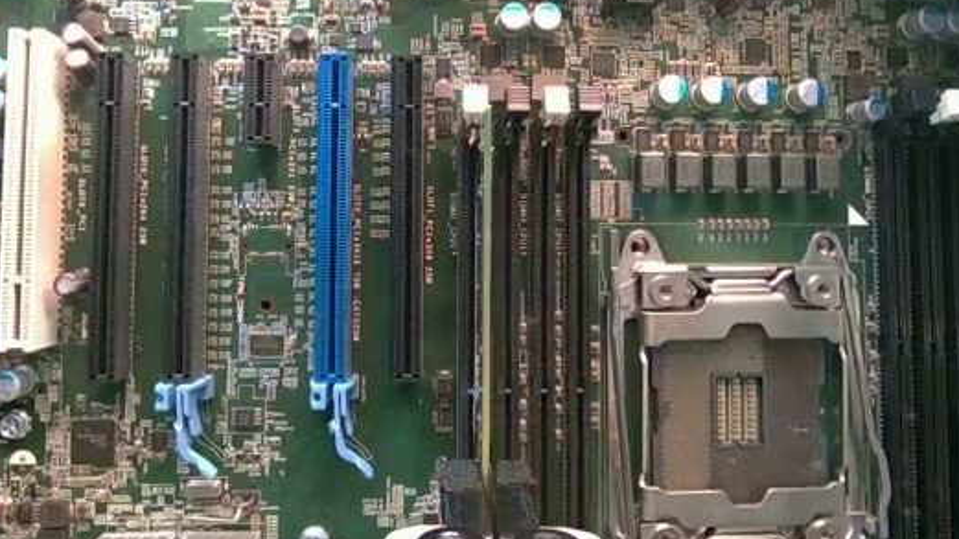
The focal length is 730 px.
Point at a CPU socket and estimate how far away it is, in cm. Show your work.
Pixel: (739, 405)
Opposite edges: (606, 407), (871, 410)
Apparent size = √((871 - 606)² + (410 - 407)²) = 265 px
Physical size ≈ 7.8 cm
Distance from the camera = focal length × physical size / apparent size = 730 × 7.8 / 265 = 21.5 cm
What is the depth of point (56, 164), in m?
0.202
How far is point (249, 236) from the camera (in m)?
0.208
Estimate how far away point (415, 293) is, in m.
0.204
